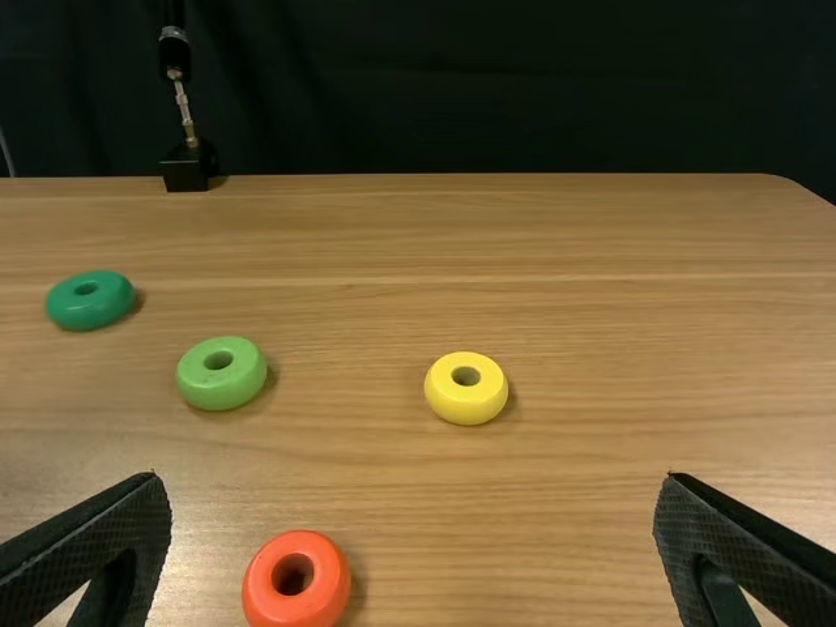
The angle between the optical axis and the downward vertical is 53 degrees.
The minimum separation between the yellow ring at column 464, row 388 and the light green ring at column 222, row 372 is 10 centimetres.
